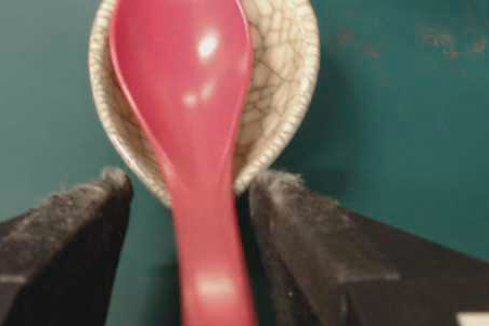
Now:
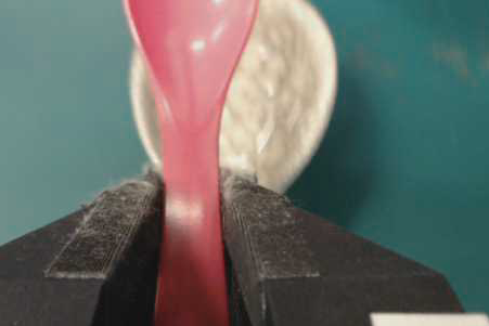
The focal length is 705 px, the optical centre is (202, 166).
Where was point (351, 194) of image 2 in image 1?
[333, 185]
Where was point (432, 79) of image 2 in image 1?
[419, 62]
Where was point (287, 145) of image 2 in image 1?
[264, 129]
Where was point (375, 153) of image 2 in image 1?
[359, 141]
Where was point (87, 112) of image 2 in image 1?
[38, 89]
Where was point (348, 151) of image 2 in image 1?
[329, 138]
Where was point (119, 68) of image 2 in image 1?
[76, 43]
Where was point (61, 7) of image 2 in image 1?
out of view
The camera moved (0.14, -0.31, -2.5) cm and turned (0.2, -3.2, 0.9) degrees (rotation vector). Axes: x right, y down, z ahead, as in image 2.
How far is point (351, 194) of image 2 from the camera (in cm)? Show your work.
In image 1: (333, 185)
Lens distortion: small
Without the rotation = (333, 185) rotated by (-0.2, 3.2, -0.9) degrees = (375, 185)
Shift in x = 375 - 351 = 24 px
Pixels from centre = 375 - 202 = 173 px
Depth = (focal length * move right - pixels from centre * move ahead) / shift = (705 * 0.14 - 173 * (-2.5)) / 24 = (98.7 - (-432.5)) / 24 = 531.2 / 24 = 22.1 cm
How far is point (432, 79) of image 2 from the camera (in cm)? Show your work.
In image 1: (419, 62)
Lens distortion: small
Without the rotation = (419, 62) rotated by (-0.2, 3.2, -0.9) degrees = (461, 59)
Shift in x = 461 - 432 = 29 px
Pixels from centre = 461 - 202 = 259 px
Depth = (focal length * move right - pixels from centre * move ahead) / shift = (705 * 0.14 - 259 * (-2.5)) / 29 = (98.7 - (-647.5)) / 29 = 746.2 / 29 = 25.7 cm
